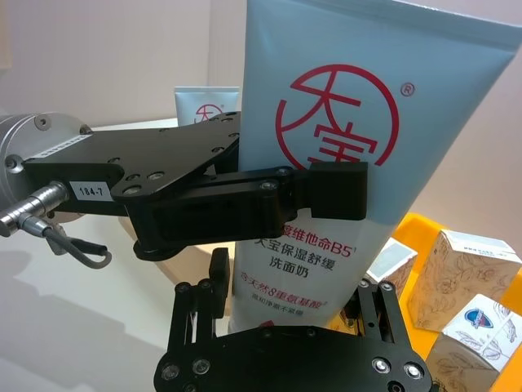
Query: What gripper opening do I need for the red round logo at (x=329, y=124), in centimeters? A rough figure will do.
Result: 3cm
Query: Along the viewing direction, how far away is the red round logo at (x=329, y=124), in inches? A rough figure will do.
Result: 4in
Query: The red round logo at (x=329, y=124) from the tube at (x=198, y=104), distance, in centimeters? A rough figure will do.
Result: 29cm
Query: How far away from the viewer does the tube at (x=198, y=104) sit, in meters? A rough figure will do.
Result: 0.36m
